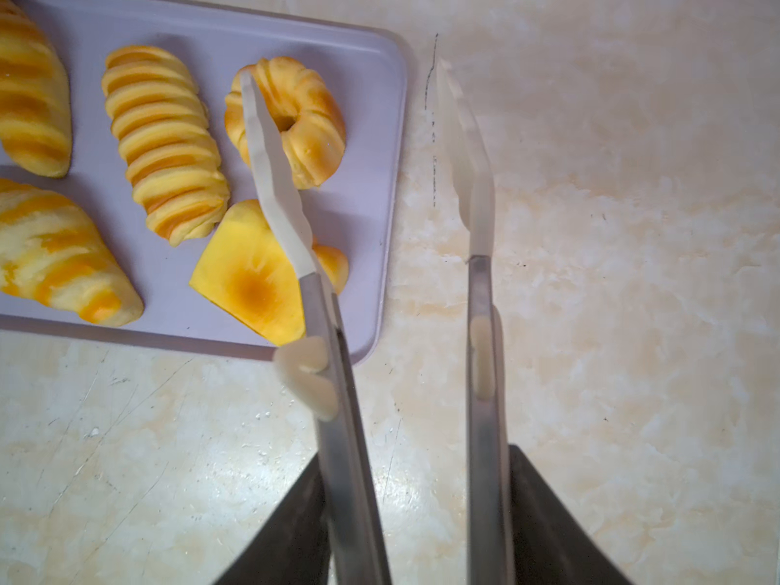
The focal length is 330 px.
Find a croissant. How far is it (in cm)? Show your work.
Position in the image: (35, 252)
Opposite edges: (36, 299), (69, 200)
Size in the image = √((69 - 36)² + (299 - 200)²) = 104 px
Actual size ≈ 7.6 cm
Distance from the camera = focal length × actual size / size in the image = 330 × 7.6 / 104 = 24.1 cm
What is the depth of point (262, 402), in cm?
28.5
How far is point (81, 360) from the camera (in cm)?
28.1
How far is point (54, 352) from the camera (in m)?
0.280
